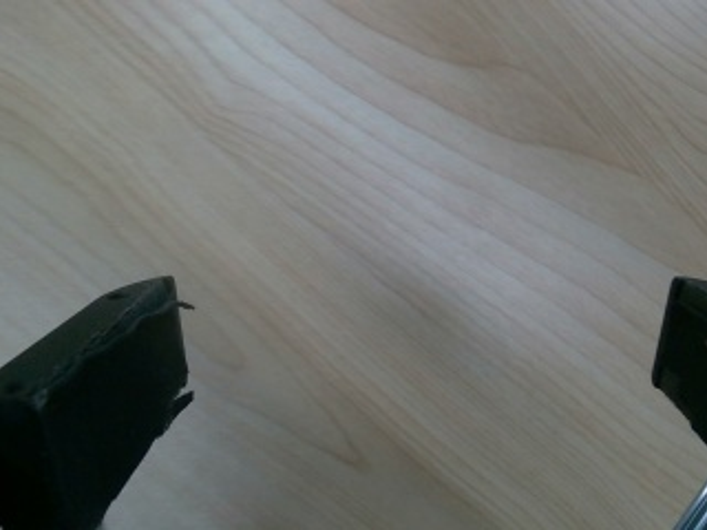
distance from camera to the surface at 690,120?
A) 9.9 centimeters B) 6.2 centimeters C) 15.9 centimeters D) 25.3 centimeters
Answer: C) 15.9 centimeters
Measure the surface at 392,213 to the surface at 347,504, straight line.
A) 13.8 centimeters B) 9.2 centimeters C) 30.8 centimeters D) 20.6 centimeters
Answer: B) 9.2 centimeters
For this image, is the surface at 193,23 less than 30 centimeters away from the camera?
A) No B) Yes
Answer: B) Yes
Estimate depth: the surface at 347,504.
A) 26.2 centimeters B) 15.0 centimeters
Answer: B) 15.0 centimeters
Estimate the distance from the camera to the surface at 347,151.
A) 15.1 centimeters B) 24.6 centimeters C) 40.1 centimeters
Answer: A) 15.1 centimeters
